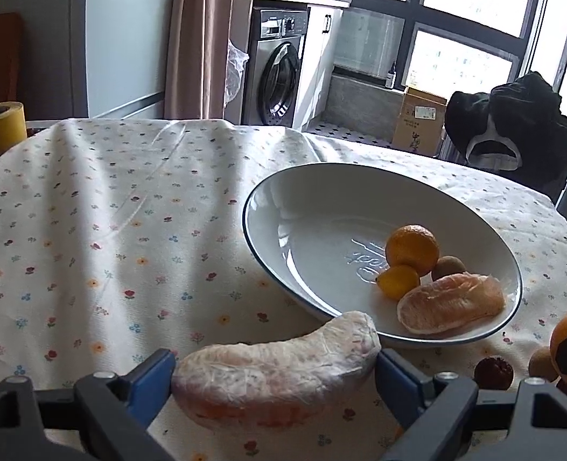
Query: Calculate the distance from the brown fruit located at (449, 267) to the small yellow citrus located at (396, 281).
a) 4.8 cm
b) 8.7 cm
Result: a
Query: Pick the nearer of the floral cloth located at (67, 246) and the white bowl located at (309, 219).
a) the white bowl
b) the floral cloth
Result: b
Query: Find the depth of the dark red fruit located at (493, 371).
a) 20.4 cm
b) 9.8 cm
Result: a
Query: how much further is the spot at pixel (474, 253) than the peeled pomelo segment located at (277, 378) from the cam
a) 18.1 cm
b) 11.0 cm
Result: a
Query: depth from camera for the brown fruit located at (449, 267)
a) 12.8 cm
b) 6.1 cm
c) 26.8 cm
d) 56.2 cm
Result: c
Query: Of the small yellow citrus located at (396, 281) and the spot at pixel (479, 152), which has the smaller depth?
a) the spot at pixel (479, 152)
b) the small yellow citrus located at (396, 281)
Result: b
Query: is the spot at pixel (253, 165) behind the spot at pixel (1, 89) depth-wise
a) Yes
b) No
Result: b
